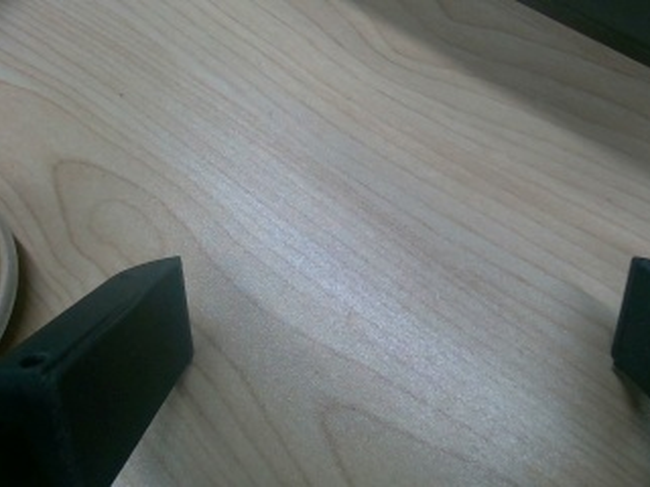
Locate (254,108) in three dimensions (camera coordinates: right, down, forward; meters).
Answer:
(-0.018, -0.036, 0.120)

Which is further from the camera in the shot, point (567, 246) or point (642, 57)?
point (642, 57)

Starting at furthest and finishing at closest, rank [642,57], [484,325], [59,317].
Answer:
[642,57] > [484,325] > [59,317]

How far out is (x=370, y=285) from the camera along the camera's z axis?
0.308 feet

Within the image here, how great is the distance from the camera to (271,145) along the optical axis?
113mm

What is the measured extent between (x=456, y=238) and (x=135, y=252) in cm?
7.2

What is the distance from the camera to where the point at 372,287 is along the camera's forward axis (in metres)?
0.094

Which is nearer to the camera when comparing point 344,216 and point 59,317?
point 59,317

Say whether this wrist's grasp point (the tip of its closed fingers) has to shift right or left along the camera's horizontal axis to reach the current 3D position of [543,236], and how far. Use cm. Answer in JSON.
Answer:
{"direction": "right", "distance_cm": 3.0}

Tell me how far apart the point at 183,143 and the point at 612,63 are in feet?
0.392

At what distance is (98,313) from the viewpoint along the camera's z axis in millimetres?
64

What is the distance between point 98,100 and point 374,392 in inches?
4.21

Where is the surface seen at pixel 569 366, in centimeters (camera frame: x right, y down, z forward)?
(4.8, 2.4, 8.2)

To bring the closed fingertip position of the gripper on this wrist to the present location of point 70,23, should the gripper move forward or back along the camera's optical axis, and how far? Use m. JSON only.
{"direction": "forward", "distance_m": 0.031}

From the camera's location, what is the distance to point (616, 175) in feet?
0.331

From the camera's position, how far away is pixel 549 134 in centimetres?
10.8

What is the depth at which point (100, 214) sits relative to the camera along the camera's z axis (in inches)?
4.28

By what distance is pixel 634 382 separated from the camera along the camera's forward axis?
7.6 cm

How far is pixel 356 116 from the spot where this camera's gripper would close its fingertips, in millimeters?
41

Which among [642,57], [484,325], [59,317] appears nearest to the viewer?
[59,317]

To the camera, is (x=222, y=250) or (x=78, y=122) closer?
(x=222, y=250)

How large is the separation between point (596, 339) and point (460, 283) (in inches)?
1.14

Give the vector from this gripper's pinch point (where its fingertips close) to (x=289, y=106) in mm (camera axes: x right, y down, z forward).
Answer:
(-28, -43, 8)

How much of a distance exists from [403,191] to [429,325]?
0.033m

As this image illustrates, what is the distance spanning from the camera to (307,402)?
84mm

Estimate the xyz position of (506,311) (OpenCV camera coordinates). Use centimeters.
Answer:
(3.8, 1.4, 8.8)

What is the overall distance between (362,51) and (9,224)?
0.100 meters
